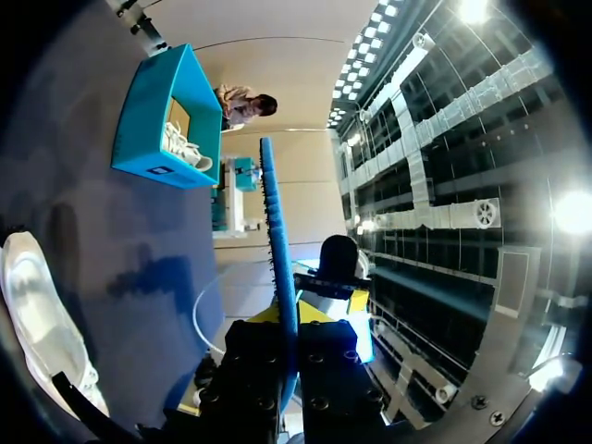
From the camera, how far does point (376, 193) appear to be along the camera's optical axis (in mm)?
6214

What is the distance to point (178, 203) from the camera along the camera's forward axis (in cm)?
57.4

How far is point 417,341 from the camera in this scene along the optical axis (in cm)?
417.0

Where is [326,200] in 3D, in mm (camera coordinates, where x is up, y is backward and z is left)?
(334, -2429, -416)

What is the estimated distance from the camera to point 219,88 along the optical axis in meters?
1.338

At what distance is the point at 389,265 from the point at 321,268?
259.23 inches

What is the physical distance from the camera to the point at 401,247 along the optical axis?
214.65 inches

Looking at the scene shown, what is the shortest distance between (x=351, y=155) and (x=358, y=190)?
1414mm

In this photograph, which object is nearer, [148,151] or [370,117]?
[148,151]

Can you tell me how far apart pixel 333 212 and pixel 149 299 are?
87.97 inches

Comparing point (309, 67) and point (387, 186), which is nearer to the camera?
point (309, 67)

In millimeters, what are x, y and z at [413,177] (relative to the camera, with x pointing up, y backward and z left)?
(1345, -4478, -3226)

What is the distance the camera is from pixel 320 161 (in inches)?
99.96

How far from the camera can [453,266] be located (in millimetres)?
3563

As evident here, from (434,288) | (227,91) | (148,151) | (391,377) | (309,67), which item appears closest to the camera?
(148,151)

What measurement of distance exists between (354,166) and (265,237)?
599.0cm

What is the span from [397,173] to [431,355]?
5542mm

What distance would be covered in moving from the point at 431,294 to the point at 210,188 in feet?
17.136

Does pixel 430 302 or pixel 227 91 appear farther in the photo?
pixel 430 302

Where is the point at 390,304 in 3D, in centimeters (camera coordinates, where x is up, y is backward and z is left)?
(-263.7, -566.4, -327.4)

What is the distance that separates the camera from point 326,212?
7.847ft

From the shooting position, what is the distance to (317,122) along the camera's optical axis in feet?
8.494

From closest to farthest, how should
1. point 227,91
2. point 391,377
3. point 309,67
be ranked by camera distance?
point 227,91
point 309,67
point 391,377
